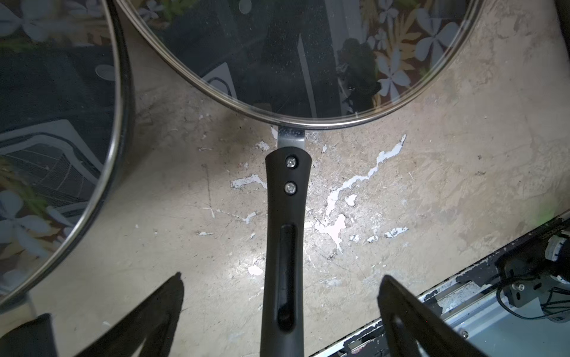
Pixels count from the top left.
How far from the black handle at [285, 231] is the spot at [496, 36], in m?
Roughly 0.386 m in a straight line.
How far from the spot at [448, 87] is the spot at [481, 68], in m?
Roughly 0.059 m in a straight line.
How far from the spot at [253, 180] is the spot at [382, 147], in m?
Roughly 0.168 m in a straight line.
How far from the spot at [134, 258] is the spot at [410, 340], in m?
Roughly 0.254 m in a straight line.
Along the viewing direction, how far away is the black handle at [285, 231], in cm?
Maybe 13.8 cm.
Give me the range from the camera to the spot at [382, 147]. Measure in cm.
That's 25.4 cm.
